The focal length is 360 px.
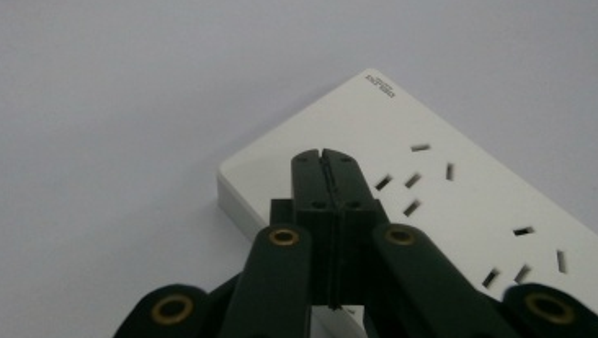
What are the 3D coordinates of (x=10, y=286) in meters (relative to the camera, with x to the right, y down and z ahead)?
(-0.098, 0.040, 0.116)

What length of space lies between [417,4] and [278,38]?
0.329 ft

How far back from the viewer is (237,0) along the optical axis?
8.27 inches

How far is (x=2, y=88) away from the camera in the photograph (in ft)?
0.51

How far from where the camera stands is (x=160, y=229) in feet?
0.43

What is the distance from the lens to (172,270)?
0.12 m

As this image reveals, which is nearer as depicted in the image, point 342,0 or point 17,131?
point 17,131

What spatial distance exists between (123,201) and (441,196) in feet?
0.39

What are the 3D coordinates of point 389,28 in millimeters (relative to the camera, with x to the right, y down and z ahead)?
(54, -85, 213)

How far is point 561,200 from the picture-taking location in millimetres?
162

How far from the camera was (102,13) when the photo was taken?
19.0 centimetres

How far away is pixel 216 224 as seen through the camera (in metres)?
0.14

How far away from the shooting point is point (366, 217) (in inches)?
3.08

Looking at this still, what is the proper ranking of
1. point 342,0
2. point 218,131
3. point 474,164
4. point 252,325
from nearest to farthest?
point 252,325 → point 474,164 → point 218,131 → point 342,0

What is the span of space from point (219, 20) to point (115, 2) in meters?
0.06

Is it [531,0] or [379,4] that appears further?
[531,0]

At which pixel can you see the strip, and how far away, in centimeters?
(463, 209), 12.4 centimeters

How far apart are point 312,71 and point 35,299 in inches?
6.01
